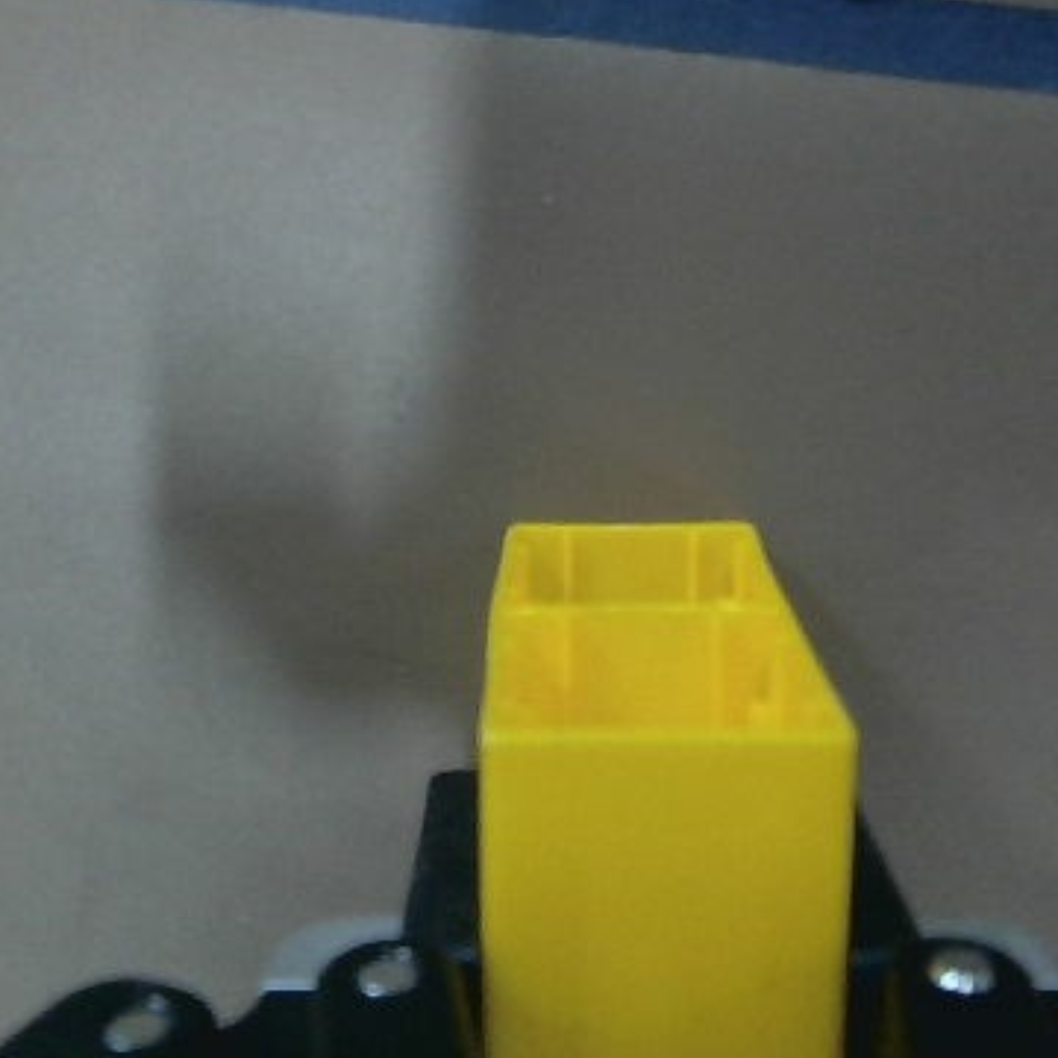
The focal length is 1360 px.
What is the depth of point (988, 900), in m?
0.185
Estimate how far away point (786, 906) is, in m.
0.121
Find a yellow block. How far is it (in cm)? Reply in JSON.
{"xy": [668, 733], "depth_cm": 11.9}
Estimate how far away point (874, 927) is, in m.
0.123
